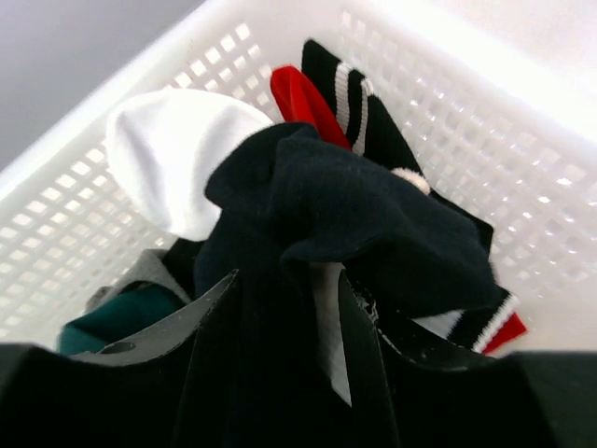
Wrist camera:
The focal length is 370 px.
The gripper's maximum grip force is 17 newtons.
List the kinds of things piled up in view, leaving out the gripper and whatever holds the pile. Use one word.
Clothes
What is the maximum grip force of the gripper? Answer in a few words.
17 newtons
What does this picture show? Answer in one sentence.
A black gripper reaches into a white plastic basket with a pile of black, white, red, grey and green clothes in it.
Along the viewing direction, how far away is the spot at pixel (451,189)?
The camera is 193mm from the spot at pixel (451,189).
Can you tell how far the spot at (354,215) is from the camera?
The depth is 110mm.
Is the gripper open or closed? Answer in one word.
Open
